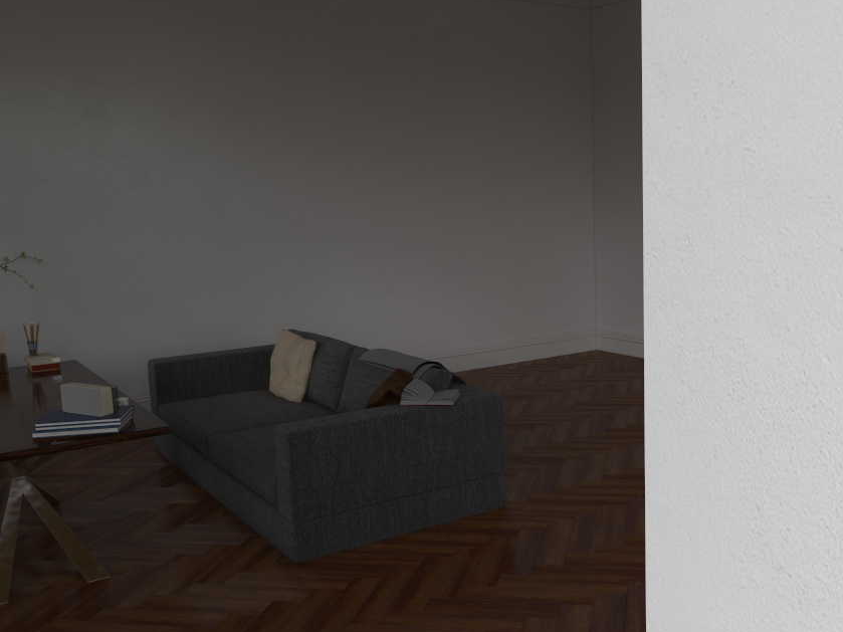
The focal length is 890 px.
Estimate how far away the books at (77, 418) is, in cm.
393.7
